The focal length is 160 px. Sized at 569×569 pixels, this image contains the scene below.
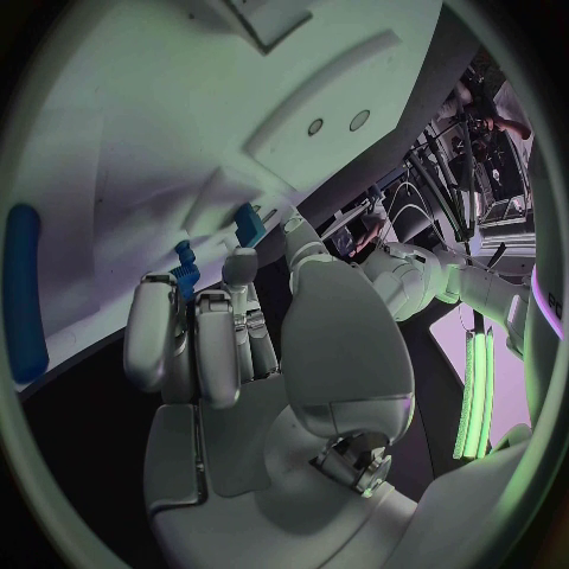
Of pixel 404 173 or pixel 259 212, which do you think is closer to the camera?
pixel 259 212

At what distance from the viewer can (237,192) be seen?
0.345 ft

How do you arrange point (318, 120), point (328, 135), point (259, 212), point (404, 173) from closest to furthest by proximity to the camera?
point (318, 120)
point (328, 135)
point (259, 212)
point (404, 173)

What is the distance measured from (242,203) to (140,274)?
0.102 metres

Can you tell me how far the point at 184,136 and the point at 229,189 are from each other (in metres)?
0.045

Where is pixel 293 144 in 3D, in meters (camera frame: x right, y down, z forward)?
(0.009, -0.076, 0.093)

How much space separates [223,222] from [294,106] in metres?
0.089

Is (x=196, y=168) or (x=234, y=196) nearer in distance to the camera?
(x=196, y=168)

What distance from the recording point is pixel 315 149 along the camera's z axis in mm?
113

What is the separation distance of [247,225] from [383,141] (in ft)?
0.851

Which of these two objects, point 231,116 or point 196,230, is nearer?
point 231,116

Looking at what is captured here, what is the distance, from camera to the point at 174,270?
141 millimetres

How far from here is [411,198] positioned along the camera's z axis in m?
0.966

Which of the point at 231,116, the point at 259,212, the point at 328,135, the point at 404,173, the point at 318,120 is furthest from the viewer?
the point at 404,173

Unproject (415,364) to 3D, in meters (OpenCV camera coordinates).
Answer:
(1.621, 0.774, 1.426)

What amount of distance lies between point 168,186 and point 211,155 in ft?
0.088

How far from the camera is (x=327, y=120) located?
84mm

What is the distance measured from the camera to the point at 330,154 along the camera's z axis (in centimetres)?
13.3

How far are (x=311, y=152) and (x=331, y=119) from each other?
30 millimetres

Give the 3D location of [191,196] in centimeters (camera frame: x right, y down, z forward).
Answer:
(-5.6, -4.5, 8.6)

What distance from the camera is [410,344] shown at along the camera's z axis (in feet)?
5.587

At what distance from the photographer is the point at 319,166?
0.476 ft

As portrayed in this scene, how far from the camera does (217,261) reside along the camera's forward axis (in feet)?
0.723
